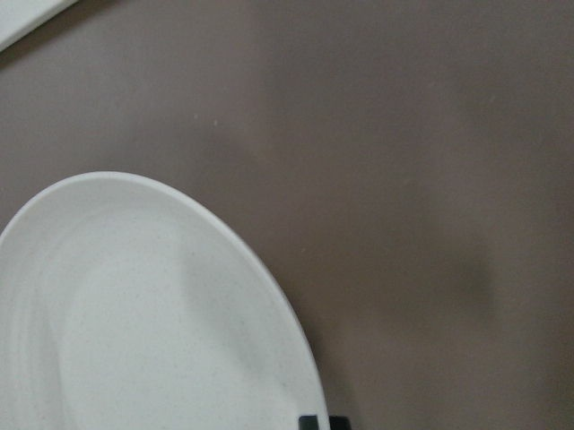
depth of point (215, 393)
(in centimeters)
19.6
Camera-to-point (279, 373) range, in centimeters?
18.3
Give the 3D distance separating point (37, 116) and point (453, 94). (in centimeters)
29.2
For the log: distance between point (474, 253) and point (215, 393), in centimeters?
13.4
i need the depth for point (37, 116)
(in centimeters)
31.1
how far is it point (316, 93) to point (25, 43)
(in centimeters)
24.1
